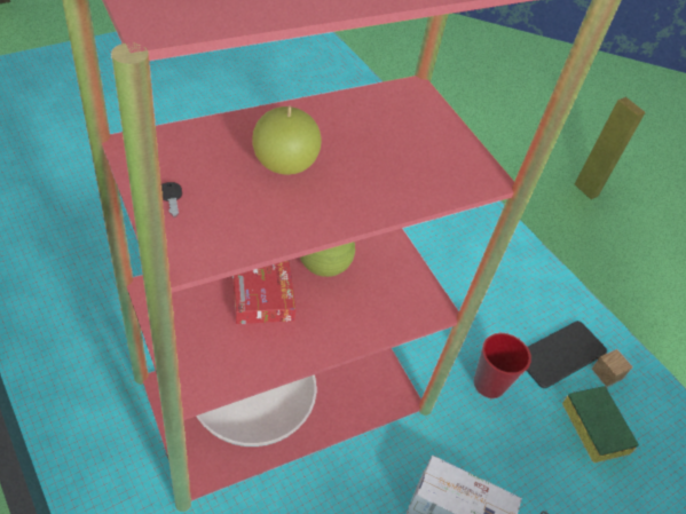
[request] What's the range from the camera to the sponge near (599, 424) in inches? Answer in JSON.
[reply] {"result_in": 39.8}
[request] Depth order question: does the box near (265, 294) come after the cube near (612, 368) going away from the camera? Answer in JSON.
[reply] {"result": false}
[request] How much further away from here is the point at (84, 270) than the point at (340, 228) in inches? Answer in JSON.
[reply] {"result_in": 18.9}
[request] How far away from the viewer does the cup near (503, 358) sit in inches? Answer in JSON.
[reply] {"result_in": 41.4}
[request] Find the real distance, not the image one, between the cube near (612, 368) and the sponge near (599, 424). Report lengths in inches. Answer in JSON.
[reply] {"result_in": 4.0}
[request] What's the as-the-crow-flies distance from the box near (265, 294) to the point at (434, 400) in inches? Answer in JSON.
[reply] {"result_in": 12.6}
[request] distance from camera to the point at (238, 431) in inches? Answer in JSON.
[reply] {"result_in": 37.5}
